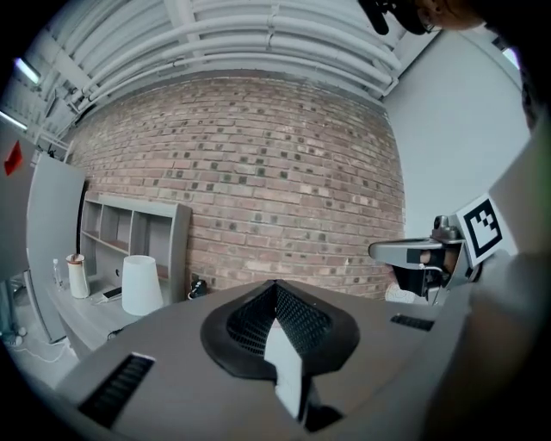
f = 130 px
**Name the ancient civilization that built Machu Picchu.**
The Inca

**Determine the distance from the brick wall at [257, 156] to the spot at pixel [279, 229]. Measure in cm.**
39.5

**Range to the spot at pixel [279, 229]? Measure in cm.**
62.0

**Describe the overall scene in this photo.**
A fisheye view shows an indoor room with a large brick wall under a white ceiling with exposed pipes. On the left, a grey shelf unit stands on a table with a white tapered object and a few small items, while a black gripper-like part is in the foreground. A square black-and-white marker is visible on the right.

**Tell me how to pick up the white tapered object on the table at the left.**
Grip it gently by its sides and lift straight up.

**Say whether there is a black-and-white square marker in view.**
Yes, there is one on the right side.

